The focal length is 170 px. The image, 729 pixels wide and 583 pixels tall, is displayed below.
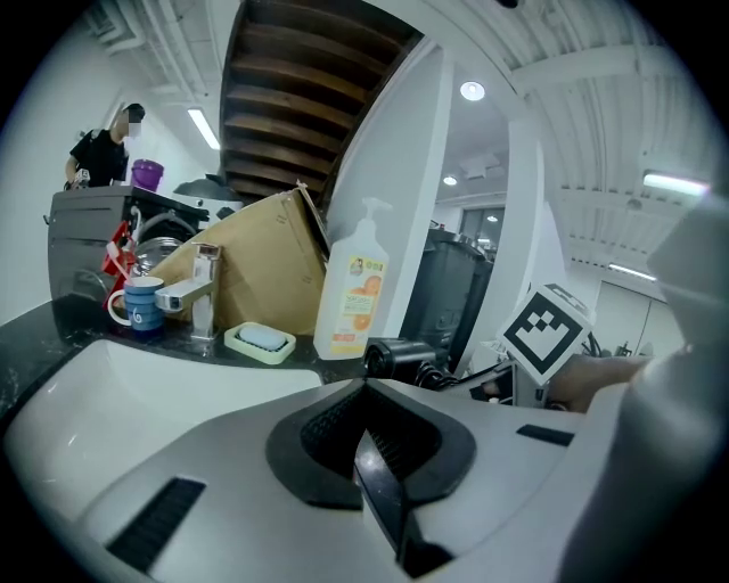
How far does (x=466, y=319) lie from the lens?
1.250 metres

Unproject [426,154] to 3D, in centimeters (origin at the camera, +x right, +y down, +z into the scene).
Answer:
(28.6, -63.5, 63.1)

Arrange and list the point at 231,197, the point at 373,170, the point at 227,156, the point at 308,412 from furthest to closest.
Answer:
the point at 227,156 → the point at 373,170 → the point at 231,197 → the point at 308,412

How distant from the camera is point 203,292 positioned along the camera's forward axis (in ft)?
0.671

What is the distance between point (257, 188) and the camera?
1645 mm

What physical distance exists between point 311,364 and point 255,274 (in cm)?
19.8

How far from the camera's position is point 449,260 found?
897 millimetres

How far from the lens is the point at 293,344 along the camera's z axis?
0.308 metres

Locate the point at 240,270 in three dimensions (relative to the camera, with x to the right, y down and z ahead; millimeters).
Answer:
(-231, -43, 282)

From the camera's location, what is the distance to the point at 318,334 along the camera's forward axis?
1.061 feet

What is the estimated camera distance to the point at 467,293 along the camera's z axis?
42.97 inches

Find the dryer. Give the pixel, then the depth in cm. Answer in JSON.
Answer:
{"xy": [398, 355], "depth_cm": 25.3}

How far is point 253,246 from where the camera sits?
0.895 ft

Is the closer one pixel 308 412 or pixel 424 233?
pixel 308 412

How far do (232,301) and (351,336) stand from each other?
0.249 meters

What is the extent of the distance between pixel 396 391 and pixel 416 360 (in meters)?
0.195

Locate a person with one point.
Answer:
[104, 154]

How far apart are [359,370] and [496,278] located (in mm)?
1236

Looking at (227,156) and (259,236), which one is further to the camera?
(227,156)
